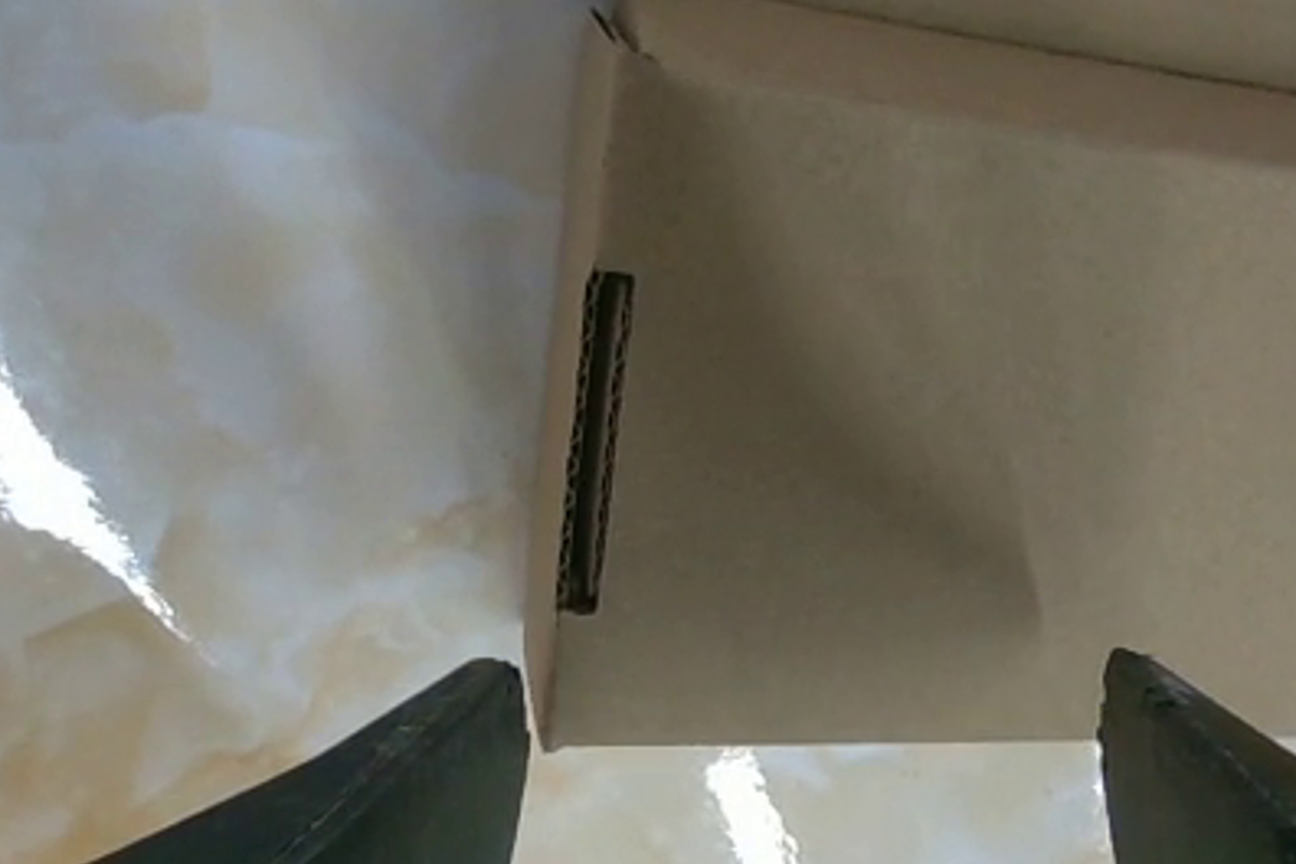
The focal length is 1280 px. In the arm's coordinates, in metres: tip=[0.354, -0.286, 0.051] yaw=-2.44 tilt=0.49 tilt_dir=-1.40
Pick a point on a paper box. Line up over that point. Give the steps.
Paper box: at (996, 351)
Where the gripper would land: (796, 666)
Offset right in the image ≈ 0.022 m
Offset up in the image ≈ 0.039 m
Image right, in the arm's axes = (cos(yaw), sin(yaw)) = (cos(-2.44), sin(-2.44)) = (-0.764, -0.645)
Image up, in the arm's axes = (-sin(yaw), cos(yaw)) = (0.645, -0.764)
Move = offset right * image right + offset up * image up = 0.022 * (-0.764, -0.645) + 0.039 * (0.645, -0.764) = (0.008, -0.044) m
Goal = tip + move = (0.354, -0.286) + (0.008, -0.044) = (0.362, -0.330) m
Length of the move = sqrt(0.008^2 + (-0.044)^2) = 0.045 m
Lined up before the move (within 0.02 m)? 0.045 >= 0.02, so no
